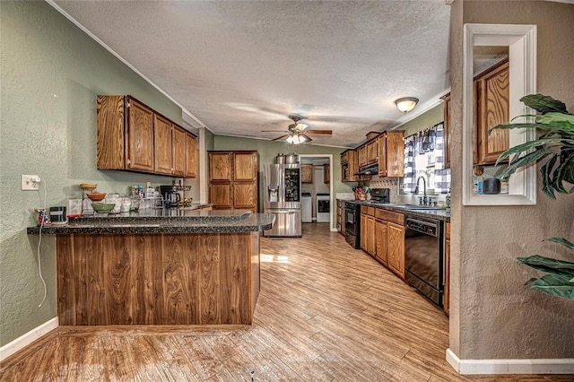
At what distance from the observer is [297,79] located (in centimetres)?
309

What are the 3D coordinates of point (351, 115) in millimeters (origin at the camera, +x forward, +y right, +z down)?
(4395, 1097, -1296)

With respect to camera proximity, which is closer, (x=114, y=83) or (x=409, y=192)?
(x=114, y=83)

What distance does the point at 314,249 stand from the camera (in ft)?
15.8

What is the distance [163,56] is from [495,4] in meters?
2.86

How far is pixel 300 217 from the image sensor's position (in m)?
5.98

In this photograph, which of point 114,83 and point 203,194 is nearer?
point 114,83

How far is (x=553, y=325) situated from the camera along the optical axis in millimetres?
1593

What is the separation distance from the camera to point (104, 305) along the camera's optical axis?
210 cm

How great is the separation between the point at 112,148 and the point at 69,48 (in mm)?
894

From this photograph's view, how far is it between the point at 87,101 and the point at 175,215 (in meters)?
1.43

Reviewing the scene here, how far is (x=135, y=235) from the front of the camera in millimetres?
2080

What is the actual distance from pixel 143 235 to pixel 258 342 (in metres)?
1.23

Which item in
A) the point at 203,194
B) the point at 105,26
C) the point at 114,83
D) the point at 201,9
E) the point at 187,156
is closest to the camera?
the point at 201,9

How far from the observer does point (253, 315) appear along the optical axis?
2266 millimetres

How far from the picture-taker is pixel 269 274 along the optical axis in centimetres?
339

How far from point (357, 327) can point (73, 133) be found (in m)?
2.98

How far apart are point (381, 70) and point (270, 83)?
1.32 meters

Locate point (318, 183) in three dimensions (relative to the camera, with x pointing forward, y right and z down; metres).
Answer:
(9.09, 1.13, -0.27)

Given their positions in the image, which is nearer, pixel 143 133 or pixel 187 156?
pixel 143 133

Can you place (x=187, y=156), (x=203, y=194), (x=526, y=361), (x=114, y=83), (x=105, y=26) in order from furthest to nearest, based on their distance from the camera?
(x=203, y=194), (x=187, y=156), (x=114, y=83), (x=105, y=26), (x=526, y=361)

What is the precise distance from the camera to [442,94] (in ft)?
11.0

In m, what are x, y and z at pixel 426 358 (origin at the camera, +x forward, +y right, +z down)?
(1.72, 0.94, 1.12)
